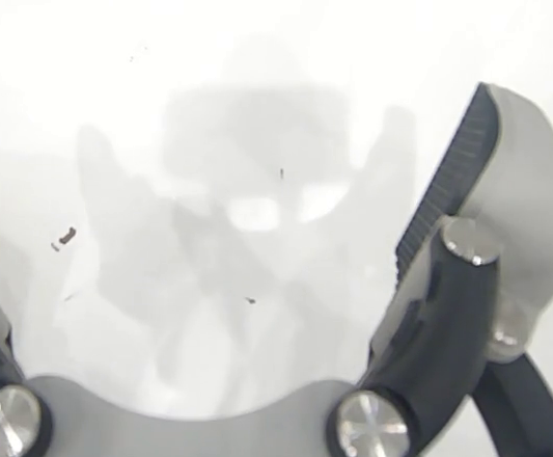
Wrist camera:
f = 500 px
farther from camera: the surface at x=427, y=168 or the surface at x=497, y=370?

the surface at x=427, y=168

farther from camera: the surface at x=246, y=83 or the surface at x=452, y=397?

the surface at x=246, y=83

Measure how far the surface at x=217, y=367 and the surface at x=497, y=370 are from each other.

11.9 cm

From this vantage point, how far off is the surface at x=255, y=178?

19.2 cm

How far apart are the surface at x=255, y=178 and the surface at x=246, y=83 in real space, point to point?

3.7 cm

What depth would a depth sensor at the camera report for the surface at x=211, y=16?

19.0 cm

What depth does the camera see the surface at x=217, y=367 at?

19.7 cm

